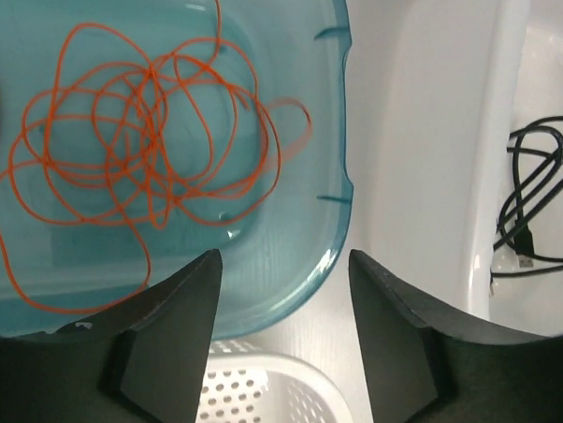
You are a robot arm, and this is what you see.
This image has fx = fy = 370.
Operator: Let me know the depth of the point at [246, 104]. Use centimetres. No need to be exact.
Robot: 28 centimetres
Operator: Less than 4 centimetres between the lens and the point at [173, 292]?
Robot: no
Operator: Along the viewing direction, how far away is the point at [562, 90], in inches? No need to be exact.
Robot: 14 inches
